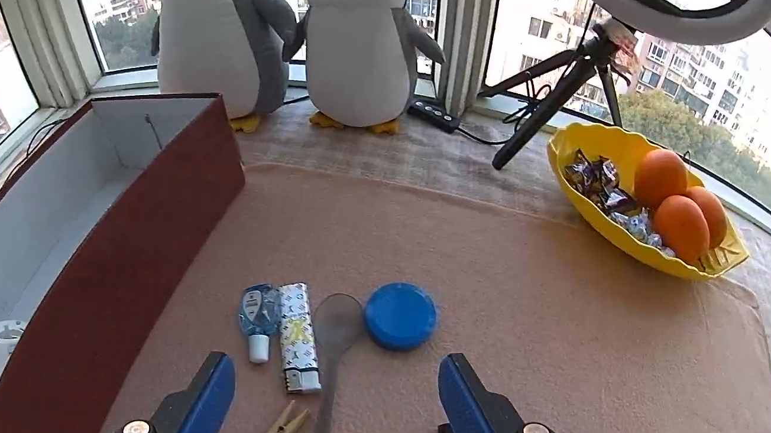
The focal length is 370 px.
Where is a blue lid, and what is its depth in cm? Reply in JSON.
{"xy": [400, 310], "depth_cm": 24.8}
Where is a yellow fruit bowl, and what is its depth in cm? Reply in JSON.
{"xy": [624, 147], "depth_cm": 33.0}
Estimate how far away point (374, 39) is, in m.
0.312
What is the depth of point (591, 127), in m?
0.326
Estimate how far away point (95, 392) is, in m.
0.201
